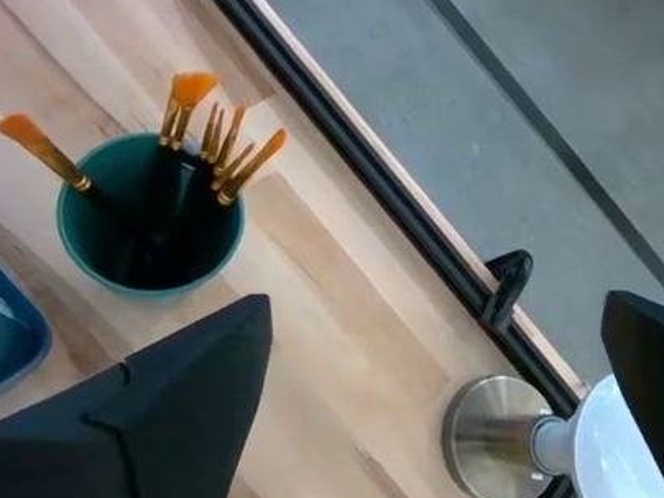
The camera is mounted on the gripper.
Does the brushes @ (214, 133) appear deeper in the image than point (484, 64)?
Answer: no
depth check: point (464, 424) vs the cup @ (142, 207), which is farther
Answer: point (464, 424)
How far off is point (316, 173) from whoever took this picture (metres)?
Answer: 0.447
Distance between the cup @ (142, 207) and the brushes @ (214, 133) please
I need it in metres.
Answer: 0.071
